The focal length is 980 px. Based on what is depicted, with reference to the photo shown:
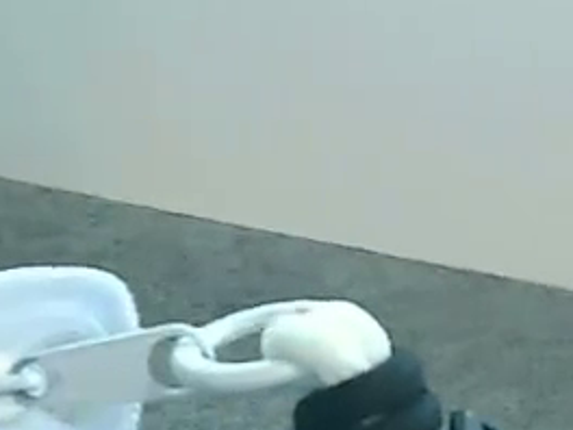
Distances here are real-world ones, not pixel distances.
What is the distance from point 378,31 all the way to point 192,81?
95 mm

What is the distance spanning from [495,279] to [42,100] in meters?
0.252

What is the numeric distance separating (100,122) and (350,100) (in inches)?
4.90

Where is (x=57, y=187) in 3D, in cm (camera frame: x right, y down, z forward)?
(-11.5, -1.3, 53.4)

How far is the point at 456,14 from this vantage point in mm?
467

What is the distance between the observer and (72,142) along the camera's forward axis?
1.712 feet

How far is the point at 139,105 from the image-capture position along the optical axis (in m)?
0.507

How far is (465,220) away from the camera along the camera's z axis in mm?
522

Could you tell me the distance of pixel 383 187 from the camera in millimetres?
516

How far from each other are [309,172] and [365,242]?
51mm

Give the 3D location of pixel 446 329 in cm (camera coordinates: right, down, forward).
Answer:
(8.0, 5.8, 49.0)

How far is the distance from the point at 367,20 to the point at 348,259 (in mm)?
127

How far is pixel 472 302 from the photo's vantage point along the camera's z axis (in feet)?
1.688

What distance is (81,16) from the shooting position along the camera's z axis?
48.9cm

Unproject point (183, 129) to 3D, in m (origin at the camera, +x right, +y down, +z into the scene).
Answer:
(-0.051, -0.043, 0.511)

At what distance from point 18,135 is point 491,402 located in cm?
27.0

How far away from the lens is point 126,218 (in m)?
0.521

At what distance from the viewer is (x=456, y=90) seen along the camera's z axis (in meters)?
0.486
